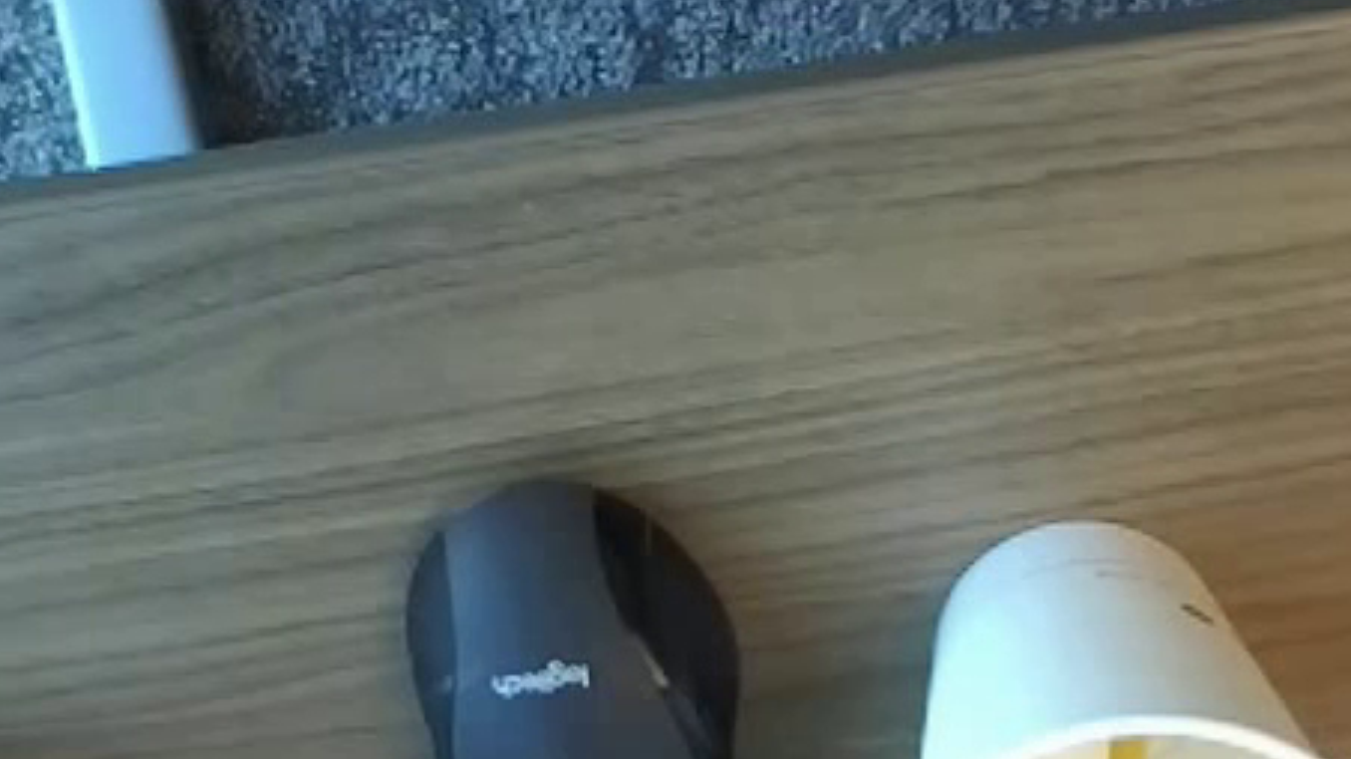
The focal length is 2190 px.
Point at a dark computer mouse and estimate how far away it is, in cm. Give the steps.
Pixel: (575, 655)
Edges: (415, 694), (735, 684)
Size in pixels = sqrt((735 - 415)**2 + (694 - 684)**2) = 320 px
Real size ~ 6.9 cm
Distance from the camera = focal length * real size / size in pixels = 2190 * 6.9 / 320 = 47.2 cm
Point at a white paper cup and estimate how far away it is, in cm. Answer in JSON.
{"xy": [1092, 649], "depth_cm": 40.6}
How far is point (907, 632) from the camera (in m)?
0.48
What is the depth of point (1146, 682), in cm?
38.6
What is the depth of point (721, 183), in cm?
44.4
